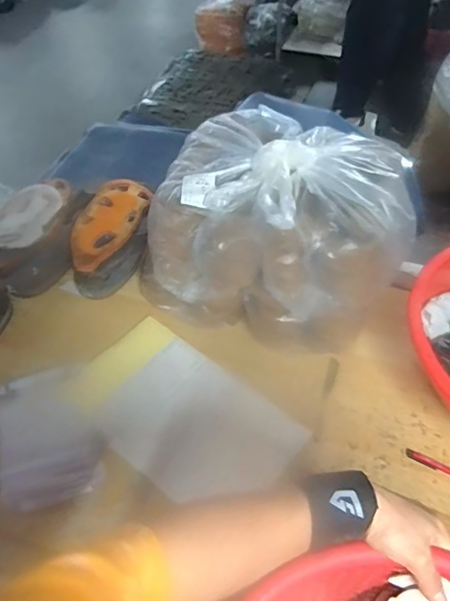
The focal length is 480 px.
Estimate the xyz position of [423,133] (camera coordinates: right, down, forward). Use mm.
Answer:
(961, -808, 2292)

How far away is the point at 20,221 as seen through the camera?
2.766 ft

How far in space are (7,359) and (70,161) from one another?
4.660 feet

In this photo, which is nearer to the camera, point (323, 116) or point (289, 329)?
point (289, 329)

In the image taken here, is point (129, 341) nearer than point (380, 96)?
Yes

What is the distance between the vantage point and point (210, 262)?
28.27 inches

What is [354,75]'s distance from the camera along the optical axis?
237.2cm

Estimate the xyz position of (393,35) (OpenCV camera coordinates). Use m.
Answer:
(0.774, -1.211, 2.168)

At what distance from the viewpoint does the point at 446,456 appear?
70.9cm

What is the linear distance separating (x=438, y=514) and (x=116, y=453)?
0.458 metres

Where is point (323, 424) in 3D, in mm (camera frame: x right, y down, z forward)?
(154, 194, 749)

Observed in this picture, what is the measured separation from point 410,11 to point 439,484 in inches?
85.66

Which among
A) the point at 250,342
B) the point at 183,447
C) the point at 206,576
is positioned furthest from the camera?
the point at 250,342

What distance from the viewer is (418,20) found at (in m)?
2.191

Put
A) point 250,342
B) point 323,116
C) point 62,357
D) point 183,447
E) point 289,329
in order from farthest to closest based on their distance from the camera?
point 323,116 > point 62,357 > point 250,342 > point 289,329 > point 183,447

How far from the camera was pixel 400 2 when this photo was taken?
2.049 m

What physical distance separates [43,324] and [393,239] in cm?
65.5

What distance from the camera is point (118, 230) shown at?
35.81 inches

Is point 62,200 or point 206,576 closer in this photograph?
point 206,576

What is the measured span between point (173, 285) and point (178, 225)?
10.6 centimetres

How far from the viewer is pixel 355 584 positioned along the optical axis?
1.408 ft

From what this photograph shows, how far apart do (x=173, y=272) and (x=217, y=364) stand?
0.181 m

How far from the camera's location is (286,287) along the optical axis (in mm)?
728
